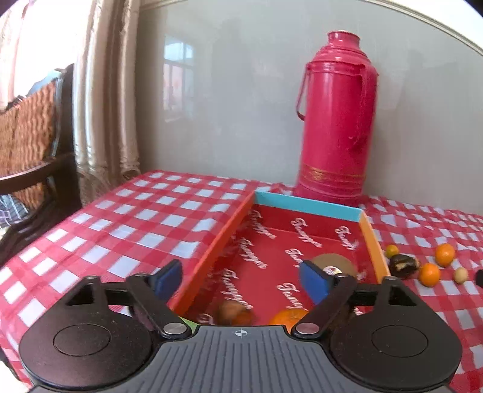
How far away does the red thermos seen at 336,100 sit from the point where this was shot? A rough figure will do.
Estimated at 33 centimeters.
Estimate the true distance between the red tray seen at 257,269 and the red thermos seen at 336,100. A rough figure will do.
About 31 centimeters, straight-line.
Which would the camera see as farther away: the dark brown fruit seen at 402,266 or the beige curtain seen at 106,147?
The beige curtain is the farther one.
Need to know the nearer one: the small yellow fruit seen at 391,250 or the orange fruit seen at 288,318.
That would be the orange fruit.
